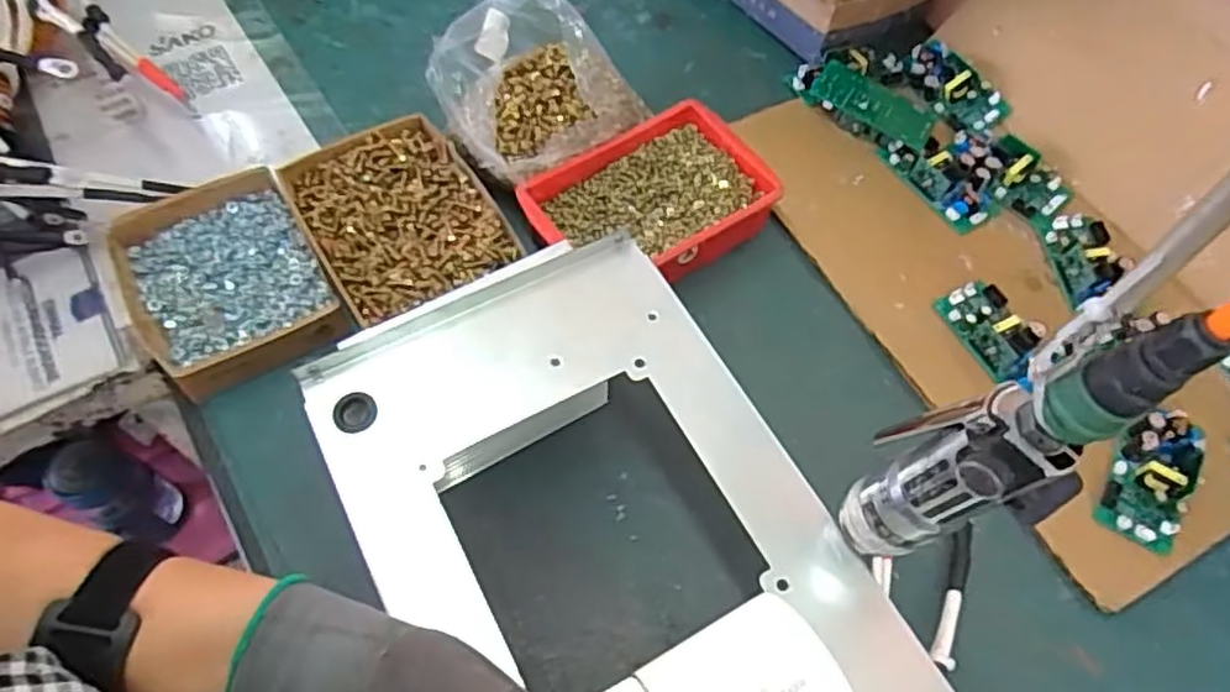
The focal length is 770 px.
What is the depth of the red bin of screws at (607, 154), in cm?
68.4
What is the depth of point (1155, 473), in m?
0.574
